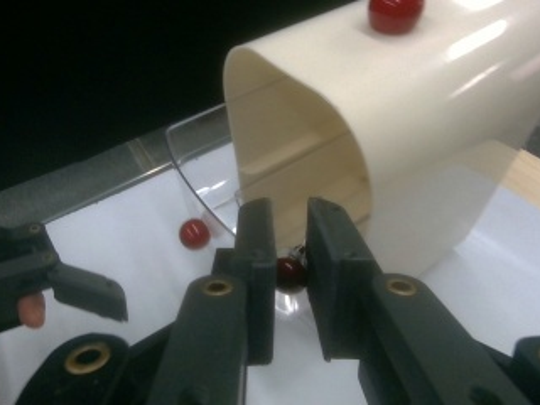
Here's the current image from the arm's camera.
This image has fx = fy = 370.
Operator: Suppose the image were accidentally flipped horizontally. Would the small red bead located at <194, 235> then show up to the left or right of the tiny dark red bead located at <292, 279>?
Robot: right
Operator: Putting the small red bead located at <194, 235> and the tiny dark red bead located at <292, 279> in a lunchbox without changing their sideways order in the image, on which side does the small red bead located at <194, 235> end up: left or right?
Robot: left
